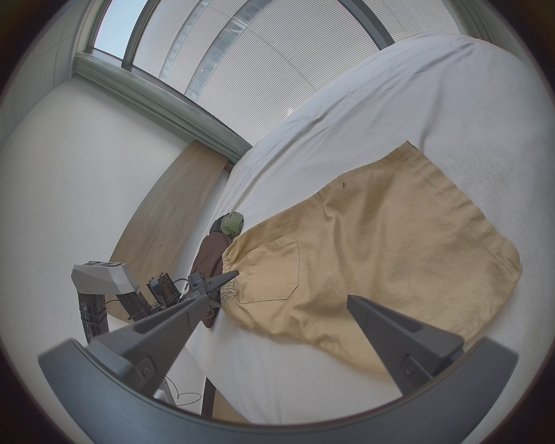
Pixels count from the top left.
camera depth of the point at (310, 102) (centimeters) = 74.4
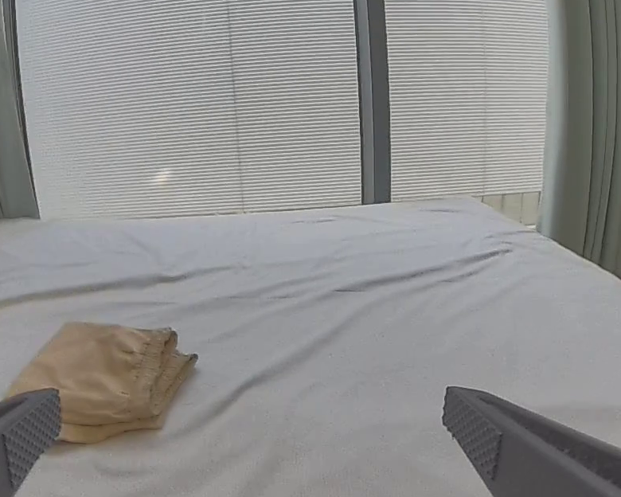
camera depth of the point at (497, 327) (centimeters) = 71.1
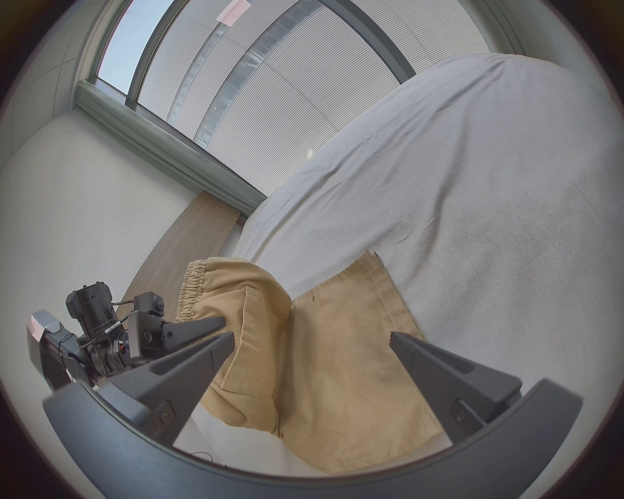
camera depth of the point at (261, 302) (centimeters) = 20.5
